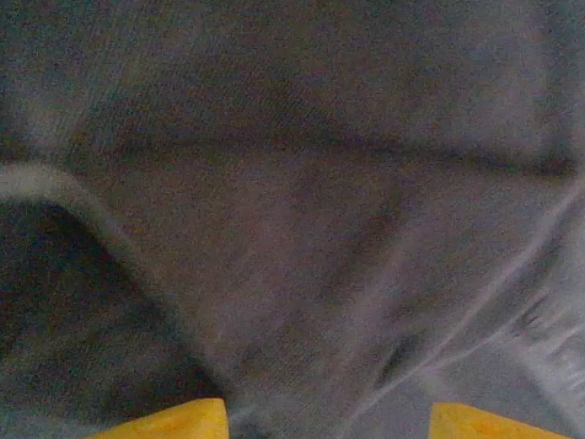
Prompt: Camera-wise, the surface at (492, 177) or the surface at (49, 105), which is closer?
Response: the surface at (49, 105)

Prompt: How much more depth does the surface at (294, 308) have than the surface at (30, 207)?
Response: ~0.021 meters

Prompt: Give me the range from the camera to the surface at (65, 429).
Response: ~0.108 meters

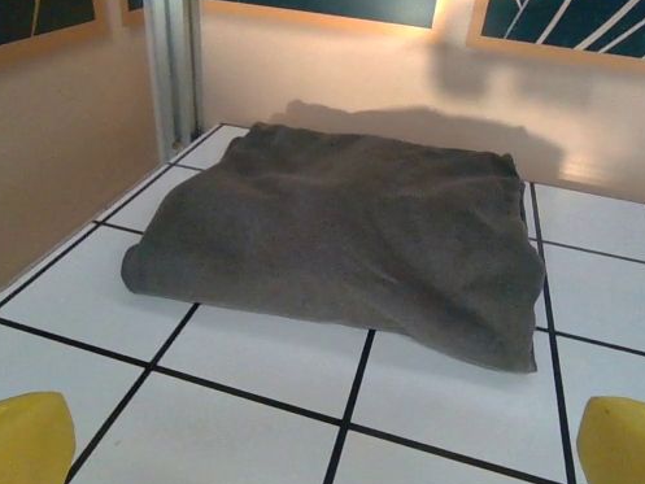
Prompt: Camera-wise, the surface at (326, 283) or the surface at (567, 177), which is closer?
Response: the surface at (326, 283)

Prompt: How much more depth does the surface at (467, 195) have than the surface at (96, 369)?
Response: ~0.066 meters

Prompt: Give me the range from the camera to the surface at (480, 302).
Response: ~0.264 meters

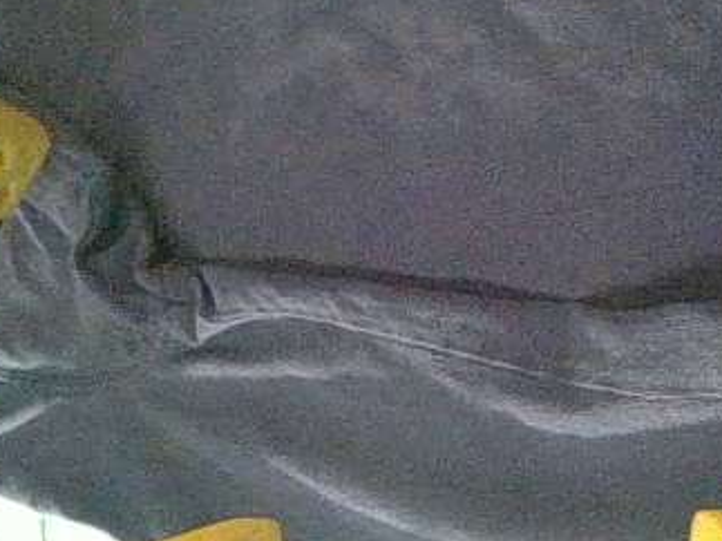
Prompt: Camera-wise, the surface at (488, 99) or the surface at (48, 437), which is closer?
Response: the surface at (488, 99)

Prompt: How much more depth does the surface at (34, 16) have than the surface at (327, 517)?
Response: ~0.142 meters

Prompt: Give me the range from the camera to the surface at (595, 280).
Response: ~0.215 meters

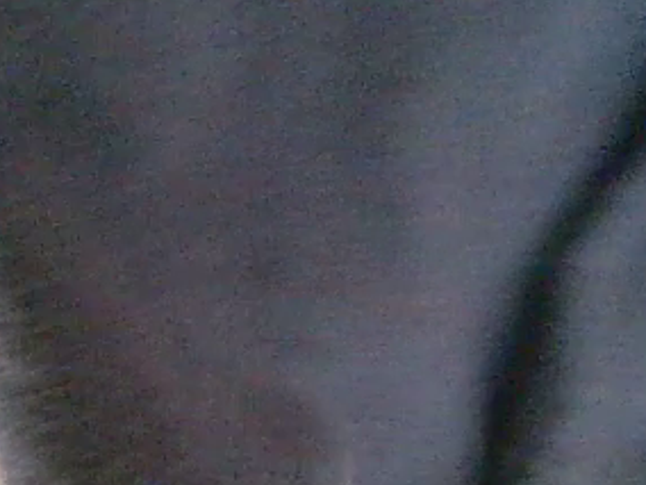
Prompt: Camera-wise, the surface at (26, 472) or the surface at (558, 447), which is closer?
Response: the surface at (26, 472)

Prompt: Give me the range from the camera to the surface at (67, 28).
Response: ~0.076 meters

